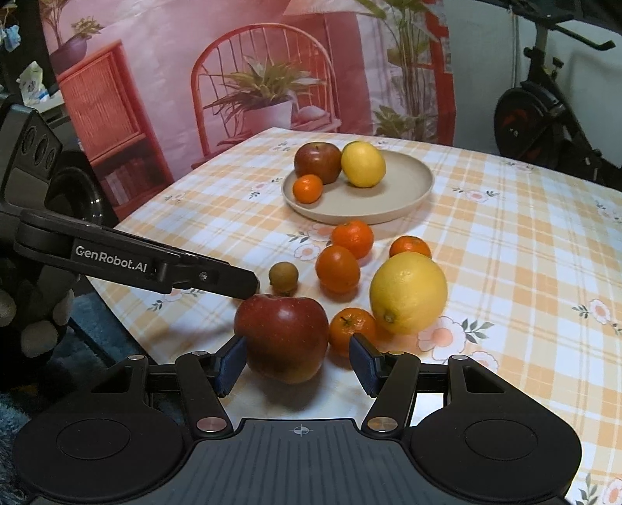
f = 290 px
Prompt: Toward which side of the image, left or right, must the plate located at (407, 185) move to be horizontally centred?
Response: Left

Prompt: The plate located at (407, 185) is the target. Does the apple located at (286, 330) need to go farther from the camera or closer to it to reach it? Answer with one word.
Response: Farther

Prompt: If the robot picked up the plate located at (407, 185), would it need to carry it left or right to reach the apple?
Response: Left

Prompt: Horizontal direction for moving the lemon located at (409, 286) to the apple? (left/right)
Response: Left

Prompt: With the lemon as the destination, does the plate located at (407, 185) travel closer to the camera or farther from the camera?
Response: Closer

